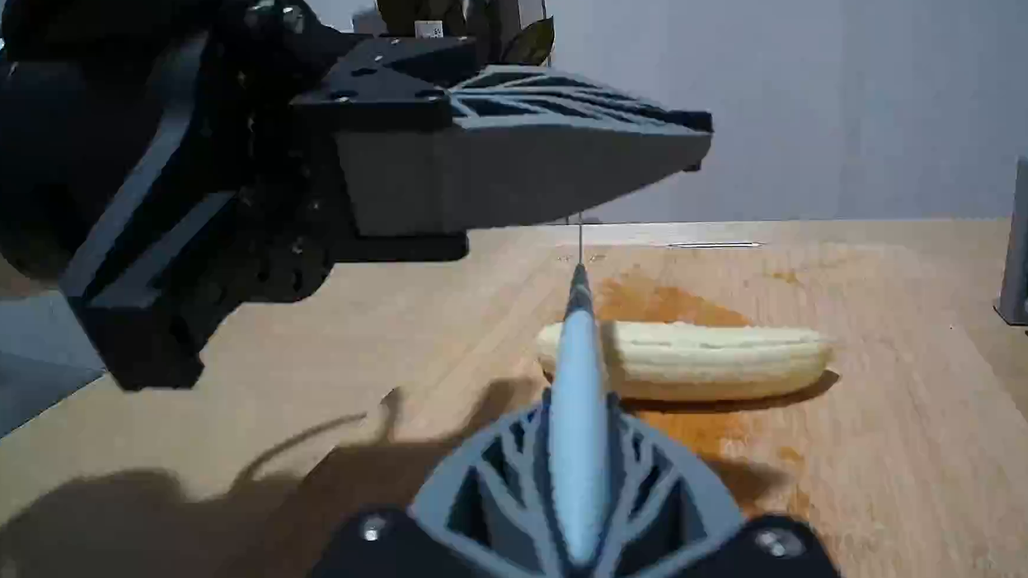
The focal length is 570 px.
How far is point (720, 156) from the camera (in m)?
1.58
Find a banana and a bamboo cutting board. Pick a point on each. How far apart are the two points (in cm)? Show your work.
Banana: at (654, 361), depth: about 21.5 cm
Bamboo cutting board: at (909, 459), depth: about 17.9 cm
Gap in the image plane: about 8.6 cm
Depth gap = 21.5 - 17.9 = 3.6 cm
Straight-line distance = sqrt(gap in the image plane^2 + depth gap^2) = sqrt(8.6^2 + 3.6^2) = 9.3 cm
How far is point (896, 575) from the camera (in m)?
0.14
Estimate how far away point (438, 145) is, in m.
0.12
